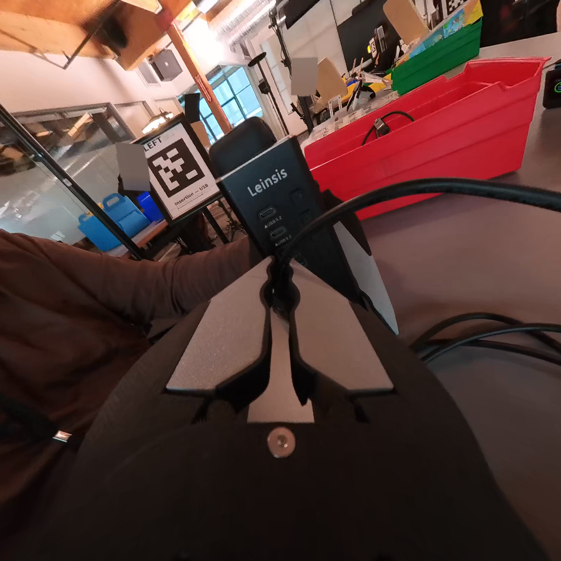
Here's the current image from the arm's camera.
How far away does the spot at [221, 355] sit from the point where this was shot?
73 millimetres
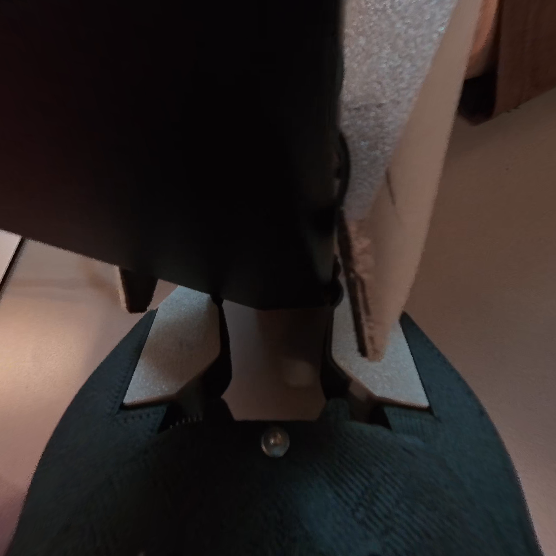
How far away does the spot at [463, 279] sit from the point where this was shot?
135 millimetres
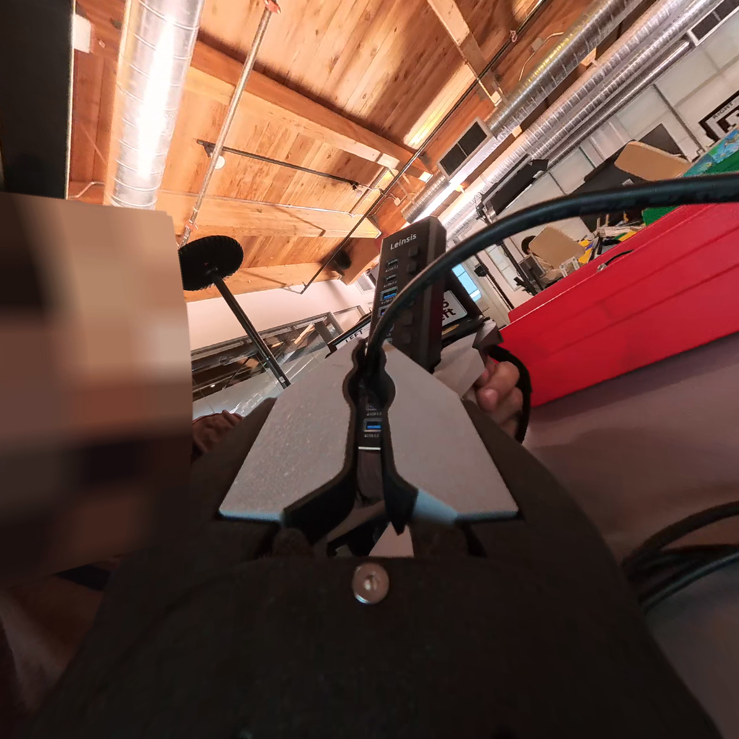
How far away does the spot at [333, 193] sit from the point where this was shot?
4326 millimetres
